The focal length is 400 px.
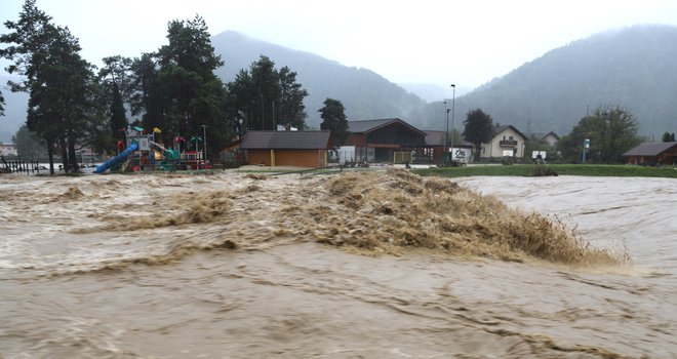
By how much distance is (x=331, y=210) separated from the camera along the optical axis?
9.25 m

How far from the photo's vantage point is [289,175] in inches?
1164

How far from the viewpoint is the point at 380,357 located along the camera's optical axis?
3432 millimetres

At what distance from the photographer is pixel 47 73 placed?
33.6 metres

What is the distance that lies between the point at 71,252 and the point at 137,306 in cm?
359

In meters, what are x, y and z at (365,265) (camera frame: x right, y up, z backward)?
(0.41, -1.29, -6.09)

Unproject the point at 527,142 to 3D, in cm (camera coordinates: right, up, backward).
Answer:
(3451, 683, -7350)

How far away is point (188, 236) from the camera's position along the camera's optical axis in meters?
7.62

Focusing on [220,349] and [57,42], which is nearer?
[220,349]

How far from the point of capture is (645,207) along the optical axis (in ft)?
41.8

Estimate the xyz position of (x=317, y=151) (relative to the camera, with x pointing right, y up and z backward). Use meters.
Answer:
(-2.19, 2.94, -42.00)

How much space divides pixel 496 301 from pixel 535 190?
674 inches

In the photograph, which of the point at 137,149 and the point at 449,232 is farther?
the point at 137,149

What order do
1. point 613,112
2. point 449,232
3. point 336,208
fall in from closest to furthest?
point 449,232 < point 336,208 < point 613,112

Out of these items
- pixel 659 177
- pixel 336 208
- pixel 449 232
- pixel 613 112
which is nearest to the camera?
pixel 449 232

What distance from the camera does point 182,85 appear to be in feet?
136

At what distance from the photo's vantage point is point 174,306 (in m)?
4.47

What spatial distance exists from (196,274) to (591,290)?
5412 millimetres

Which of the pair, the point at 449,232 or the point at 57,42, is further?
the point at 57,42

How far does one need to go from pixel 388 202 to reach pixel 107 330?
6.71 meters

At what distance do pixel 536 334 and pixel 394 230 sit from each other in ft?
13.1

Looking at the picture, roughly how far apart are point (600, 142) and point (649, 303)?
5591 cm

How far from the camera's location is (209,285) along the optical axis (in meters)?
5.07
